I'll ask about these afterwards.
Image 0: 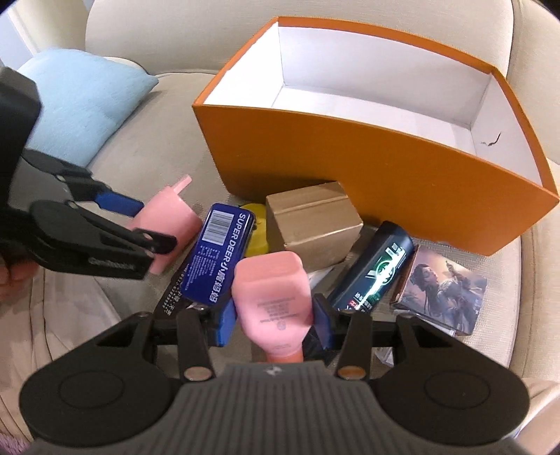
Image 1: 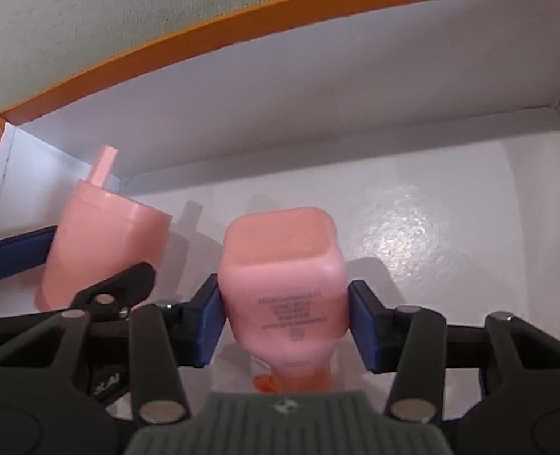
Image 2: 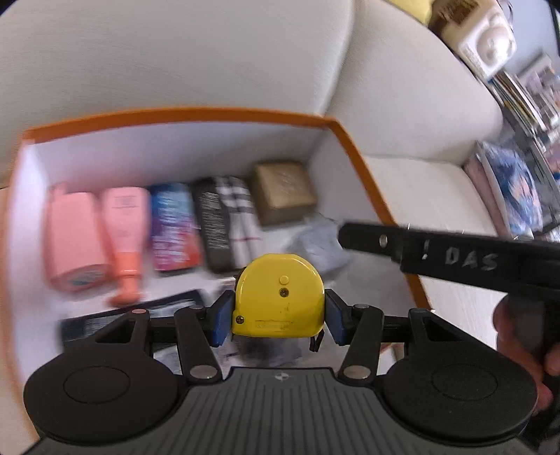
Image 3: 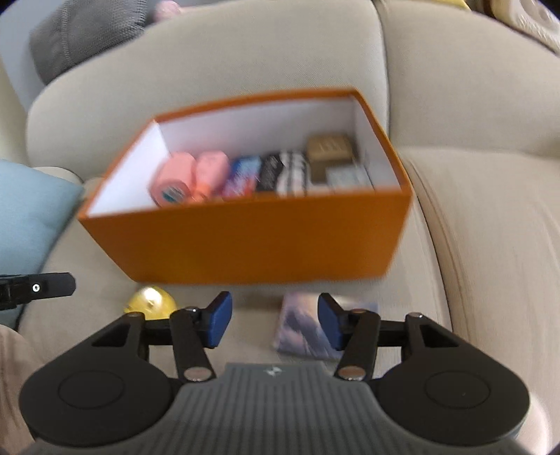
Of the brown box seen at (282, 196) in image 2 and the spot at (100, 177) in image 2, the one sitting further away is the brown box seen at (282, 196) in image 2.
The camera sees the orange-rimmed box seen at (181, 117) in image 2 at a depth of 180 mm.
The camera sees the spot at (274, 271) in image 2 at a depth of 133 mm.
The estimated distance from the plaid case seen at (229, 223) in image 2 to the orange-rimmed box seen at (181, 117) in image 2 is 111 mm.
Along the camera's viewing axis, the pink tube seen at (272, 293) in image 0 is 121 mm out.
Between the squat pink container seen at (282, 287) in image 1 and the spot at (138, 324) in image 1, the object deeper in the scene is the squat pink container seen at (282, 287) in image 1.
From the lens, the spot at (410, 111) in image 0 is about 290 mm away.
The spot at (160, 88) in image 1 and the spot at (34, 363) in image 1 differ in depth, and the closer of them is the spot at (34, 363) in image 1.
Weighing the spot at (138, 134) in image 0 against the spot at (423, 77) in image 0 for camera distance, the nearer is the spot at (423, 77) in image 0.
